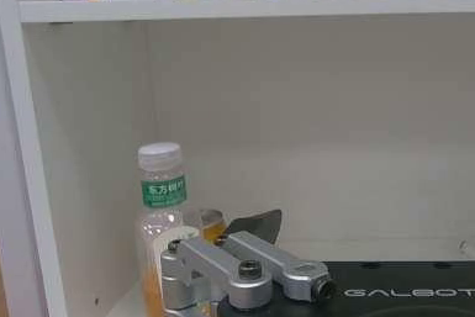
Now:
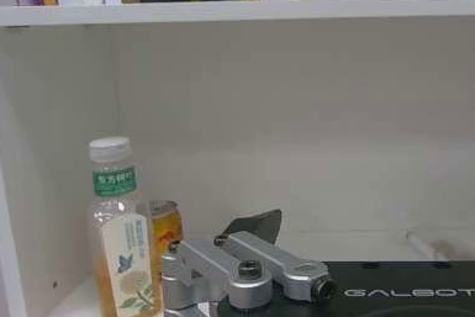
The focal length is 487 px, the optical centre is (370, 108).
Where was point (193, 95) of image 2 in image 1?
[233, 96]
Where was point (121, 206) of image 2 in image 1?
[171, 218]
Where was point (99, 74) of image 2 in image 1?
[136, 74]
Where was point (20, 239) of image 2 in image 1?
[63, 254]
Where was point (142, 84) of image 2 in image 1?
[179, 84]
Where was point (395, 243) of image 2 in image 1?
[448, 253]
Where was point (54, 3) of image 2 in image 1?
out of view
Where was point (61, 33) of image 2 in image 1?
[100, 30]
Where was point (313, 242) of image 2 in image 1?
[361, 251]
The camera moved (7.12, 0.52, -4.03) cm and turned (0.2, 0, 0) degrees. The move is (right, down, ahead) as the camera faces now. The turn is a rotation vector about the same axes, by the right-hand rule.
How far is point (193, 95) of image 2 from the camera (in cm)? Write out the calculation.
Match in image 1: (233, 96)
Lens distortion: small
With the camera's turn undone = (233, 96) rotated by (-0.2, 0, 0) degrees = (233, 98)
Disparity in x = 233 − 193 = 40 px
Pixels from centre = 233 − 370 = -137 px
Depth = (focal length × move right − pixels from centre × move ahead) / disparity = (487 × 7.12 − (-137) × (-4.03)) / 40 = (3467.44 − 552.11) / 40 = 2915.33 / 40 = 72.9 cm
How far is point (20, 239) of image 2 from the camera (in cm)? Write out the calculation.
Match in image 1: (63, 254)
Lens distortion: too large to triangulate
Estimated depth ≈ 51.2 cm
